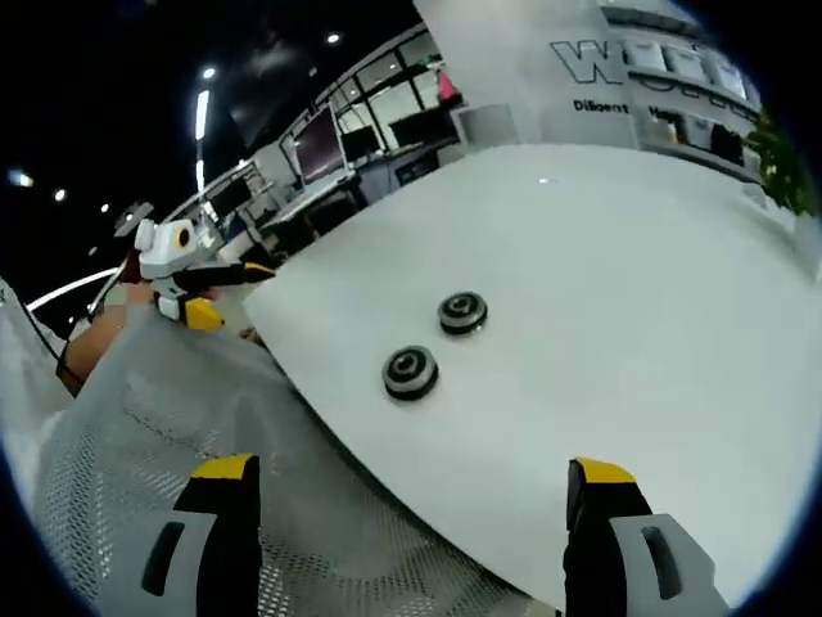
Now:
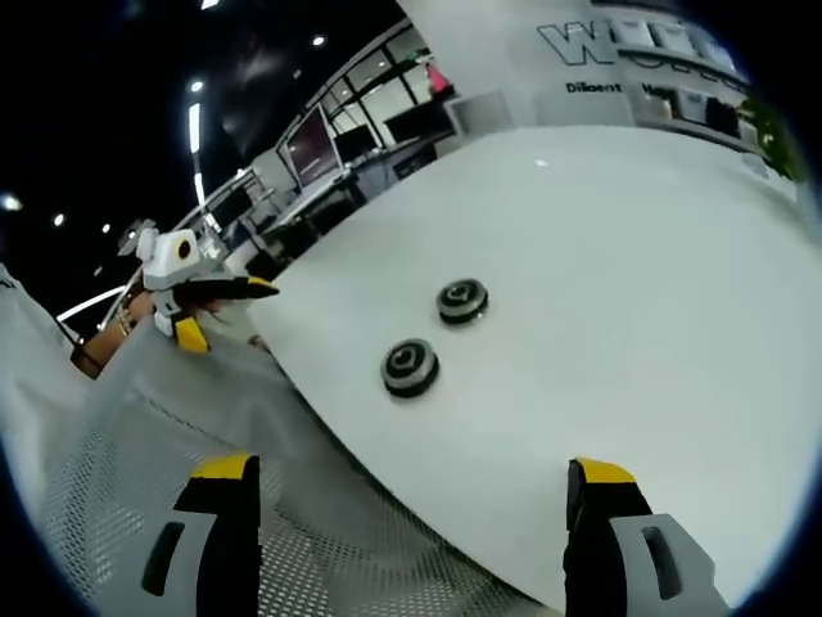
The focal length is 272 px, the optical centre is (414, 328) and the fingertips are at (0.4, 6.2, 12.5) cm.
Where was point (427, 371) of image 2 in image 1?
[427, 378]
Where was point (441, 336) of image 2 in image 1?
[441, 344]
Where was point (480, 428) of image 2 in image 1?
[479, 433]
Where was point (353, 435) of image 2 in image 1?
[354, 436]
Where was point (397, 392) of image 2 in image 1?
[398, 395]
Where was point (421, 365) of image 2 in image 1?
[422, 371]
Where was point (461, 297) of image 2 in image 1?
[463, 309]
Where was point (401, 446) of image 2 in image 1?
[402, 448]
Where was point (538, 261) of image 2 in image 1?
[537, 276]
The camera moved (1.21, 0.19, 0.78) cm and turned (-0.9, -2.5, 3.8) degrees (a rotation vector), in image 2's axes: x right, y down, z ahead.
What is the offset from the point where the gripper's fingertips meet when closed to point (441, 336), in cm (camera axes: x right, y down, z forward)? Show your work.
Match in image 1: (441, 344)
Lens distortion: small
Corrected for the turn = (441, 344) rotated by (0.9, 2.5, -3.8) degrees = (454, 338)
Disparity in x = 454 - 441 = 13 px
Pixels from centre = 454 - 414 = 40 px
Depth = (focal length * move right - pixels from centre * move ahead) / disparity = (272 * 1.21 - 40 * 0.78) / 13 = (329.12 - 31.2) / 13 = 297.92 / 13 = 22.9 cm
Right of the camera = (x - centre x) * depth / focal length = (441 - 414) * 22.9 / 272 = 2.3 cm
Down from the camera = (y - centre y) * depth / focal length = (336 - 328) * 22.9 / 272 = 0.7 cm
Offset = (right, down, depth) - fingertips = (2.3, 0.7, 22.9) - (0.4, 6.2, 12.5) = (1.9, -5.5, 10.4) cm
If I closed now, would that point be between the fingertips? no
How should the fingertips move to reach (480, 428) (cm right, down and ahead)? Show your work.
Match in image 1: (479, 433)
Lens distortion: small
Corrected for the turn = (479, 433) rotated by (0.9, 2.5, -3.8) degrees = (498, 424)
Disparity in x = 498 - 480 = 18 px
Pixels from centre = 498 - 414 = 84 px
Depth = (focal length * move right - pixels from centre * move ahead) / disparity = (272 * 1.21 - 84 * 0.78) / 18 = (329.12 - 65.52) / 18 = 263.6 / 18 = 14.6 cm
Right of the camera ≈ 3.9 cm
Down from the camera ≈ 5.8 cm
Offset = (right, down, depth) - fingertips = (3.9, 5.8, 14.6) - (0.4, 6.2, 12.5) = (3.5, -0.4, 2.1) cm
If I closed now, would that point be between the fingertips? no
